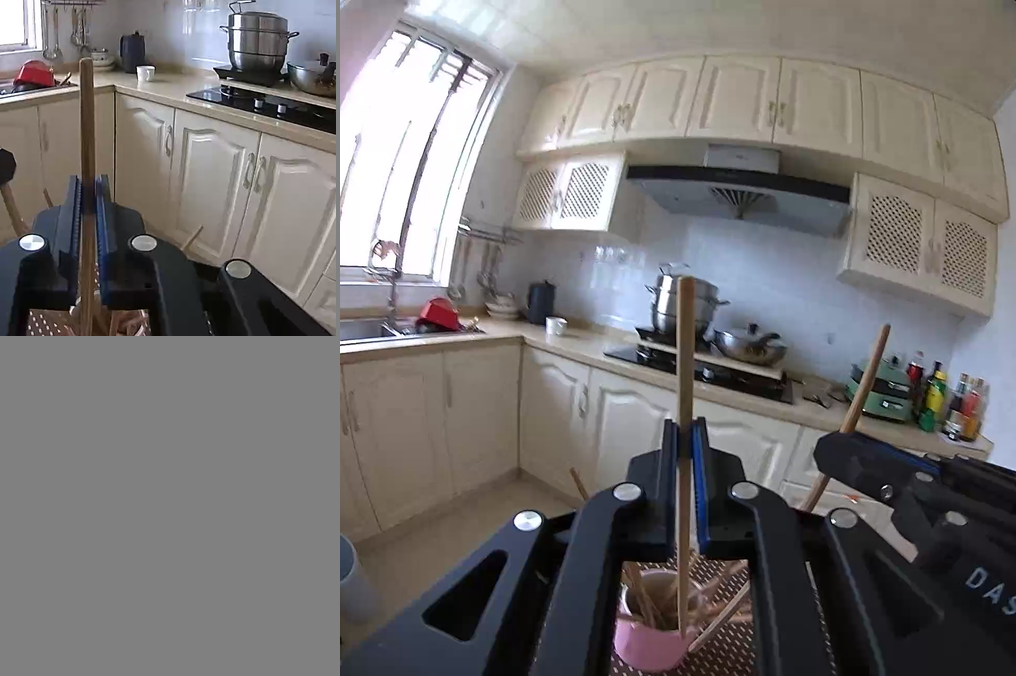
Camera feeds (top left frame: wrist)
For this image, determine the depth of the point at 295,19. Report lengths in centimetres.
Around 130.4 centimetres.
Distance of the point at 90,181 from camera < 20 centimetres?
Yes.
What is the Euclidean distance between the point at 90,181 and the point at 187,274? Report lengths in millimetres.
Around 60 millimetres.
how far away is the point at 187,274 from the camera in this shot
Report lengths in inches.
Around 2.8 inches.
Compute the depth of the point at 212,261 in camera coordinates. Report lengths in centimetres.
Around 137.3 centimetres.
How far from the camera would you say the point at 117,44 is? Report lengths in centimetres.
Around 203.0 centimetres.
